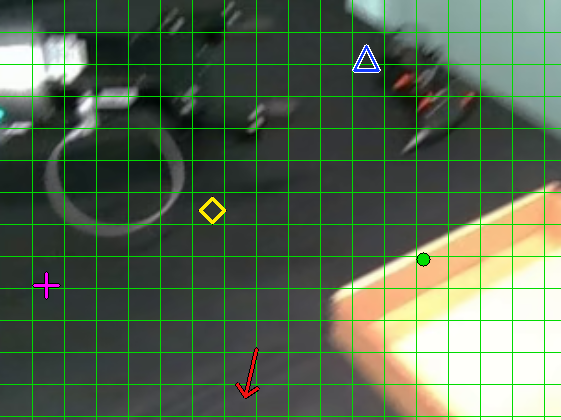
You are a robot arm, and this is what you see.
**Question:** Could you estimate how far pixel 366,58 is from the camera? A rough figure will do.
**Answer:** 26 in

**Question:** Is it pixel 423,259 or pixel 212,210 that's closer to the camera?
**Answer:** pixel 423,259

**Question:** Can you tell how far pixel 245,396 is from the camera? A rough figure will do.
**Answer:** 13 in

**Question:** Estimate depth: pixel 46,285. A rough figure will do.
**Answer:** 16 in

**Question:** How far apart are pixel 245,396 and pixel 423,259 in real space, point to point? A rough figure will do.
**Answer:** 5 in

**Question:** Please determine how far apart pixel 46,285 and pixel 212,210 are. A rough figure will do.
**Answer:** 5 in

